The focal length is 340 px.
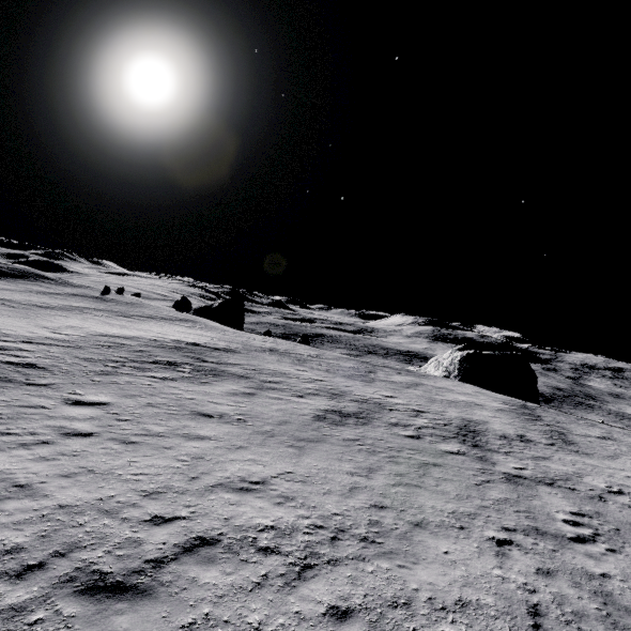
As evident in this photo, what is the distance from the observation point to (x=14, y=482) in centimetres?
771

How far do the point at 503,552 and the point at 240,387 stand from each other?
48.5 ft

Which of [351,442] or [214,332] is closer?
[351,442]

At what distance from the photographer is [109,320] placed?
36.2m

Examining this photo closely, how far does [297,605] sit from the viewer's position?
6.03 meters

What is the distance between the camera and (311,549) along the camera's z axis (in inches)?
298

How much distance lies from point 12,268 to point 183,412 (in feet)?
229

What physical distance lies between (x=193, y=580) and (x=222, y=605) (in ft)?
2.48

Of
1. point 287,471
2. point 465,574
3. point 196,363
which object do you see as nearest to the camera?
point 465,574

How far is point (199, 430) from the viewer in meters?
12.9

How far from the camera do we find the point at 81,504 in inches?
294

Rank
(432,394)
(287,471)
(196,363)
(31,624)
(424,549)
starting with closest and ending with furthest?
(31,624) → (424,549) → (287,471) → (196,363) → (432,394)

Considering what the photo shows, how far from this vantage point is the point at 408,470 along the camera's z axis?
43.4 ft

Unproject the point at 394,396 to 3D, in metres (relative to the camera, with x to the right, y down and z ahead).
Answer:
(6.05, 6.31, 26.64)

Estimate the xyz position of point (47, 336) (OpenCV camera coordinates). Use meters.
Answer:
(-18.53, 1.51, 23.19)

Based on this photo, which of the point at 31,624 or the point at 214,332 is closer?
the point at 31,624

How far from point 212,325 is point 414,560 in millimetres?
46685

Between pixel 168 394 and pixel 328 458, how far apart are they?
8629 mm

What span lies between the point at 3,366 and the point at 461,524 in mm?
19856

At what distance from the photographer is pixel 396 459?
14113 mm

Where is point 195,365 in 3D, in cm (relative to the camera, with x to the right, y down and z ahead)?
(-841, 354, 2369)

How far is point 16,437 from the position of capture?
9686mm

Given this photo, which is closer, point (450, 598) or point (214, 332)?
point (450, 598)
